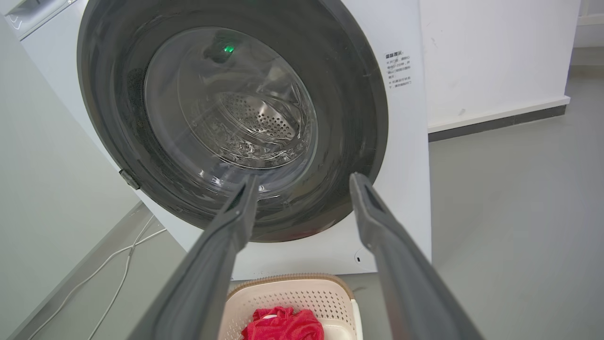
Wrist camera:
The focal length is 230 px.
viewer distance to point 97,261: 109.2 centimeters.
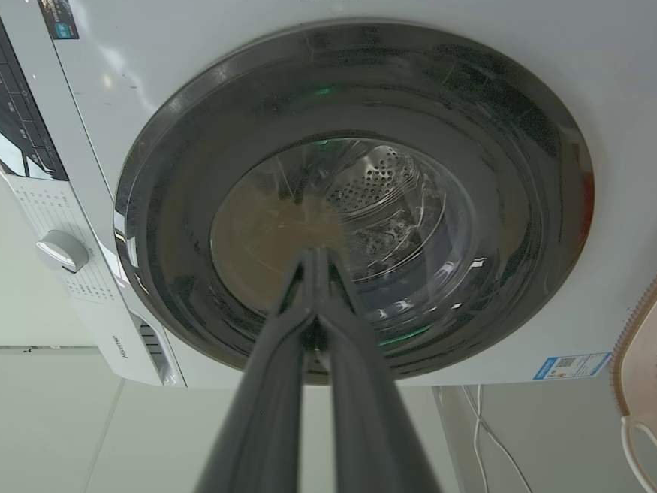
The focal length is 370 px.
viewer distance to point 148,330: 52.5 centimeters.
